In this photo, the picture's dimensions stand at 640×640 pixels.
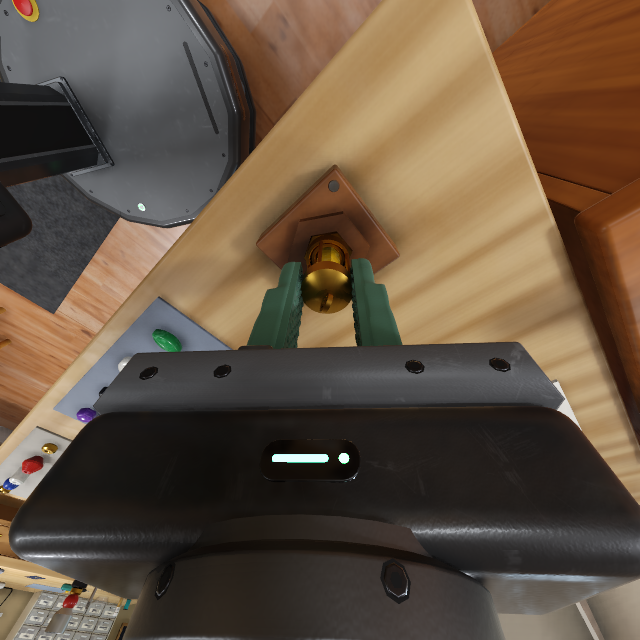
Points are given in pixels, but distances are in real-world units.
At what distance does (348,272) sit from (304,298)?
2.7 cm

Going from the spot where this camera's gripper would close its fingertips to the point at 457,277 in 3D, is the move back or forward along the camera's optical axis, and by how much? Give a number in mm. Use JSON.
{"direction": "forward", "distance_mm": 59}

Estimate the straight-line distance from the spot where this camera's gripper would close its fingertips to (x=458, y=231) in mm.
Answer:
109

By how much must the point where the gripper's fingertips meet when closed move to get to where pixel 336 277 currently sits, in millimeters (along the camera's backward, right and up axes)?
(21, 4, -4)

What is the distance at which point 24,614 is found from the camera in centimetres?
164.8

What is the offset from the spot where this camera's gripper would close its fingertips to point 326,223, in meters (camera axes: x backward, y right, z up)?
(-0.012, 0.000, 0.035)

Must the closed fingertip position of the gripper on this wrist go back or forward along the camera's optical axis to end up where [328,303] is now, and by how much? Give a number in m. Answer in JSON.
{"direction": "back", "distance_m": 0.027}

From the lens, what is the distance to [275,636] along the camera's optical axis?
30 millimetres

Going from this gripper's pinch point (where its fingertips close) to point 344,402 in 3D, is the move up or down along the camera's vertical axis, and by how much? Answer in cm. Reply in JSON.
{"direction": "down", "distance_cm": 4.5}

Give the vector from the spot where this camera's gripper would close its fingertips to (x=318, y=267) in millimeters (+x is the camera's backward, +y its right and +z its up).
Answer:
(20, -5, 1)

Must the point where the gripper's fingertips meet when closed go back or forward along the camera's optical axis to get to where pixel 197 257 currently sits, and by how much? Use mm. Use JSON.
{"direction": "forward", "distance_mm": 58}

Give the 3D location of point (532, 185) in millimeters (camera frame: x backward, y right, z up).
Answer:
(-180, 138, 87)

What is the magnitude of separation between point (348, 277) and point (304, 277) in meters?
0.023

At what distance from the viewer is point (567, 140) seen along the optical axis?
279 millimetres

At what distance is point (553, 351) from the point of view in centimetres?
26.3

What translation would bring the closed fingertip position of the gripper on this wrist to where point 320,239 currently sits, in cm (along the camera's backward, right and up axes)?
(-1.1, -0.4, 2.4)

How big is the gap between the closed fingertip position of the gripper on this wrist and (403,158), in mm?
90

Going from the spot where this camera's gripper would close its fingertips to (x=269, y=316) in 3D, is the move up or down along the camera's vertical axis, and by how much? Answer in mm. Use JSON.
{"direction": "down", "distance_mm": 24}

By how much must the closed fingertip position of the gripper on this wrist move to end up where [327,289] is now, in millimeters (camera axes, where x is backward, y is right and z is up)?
(21, 0, -10)

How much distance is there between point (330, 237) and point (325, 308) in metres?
0.060
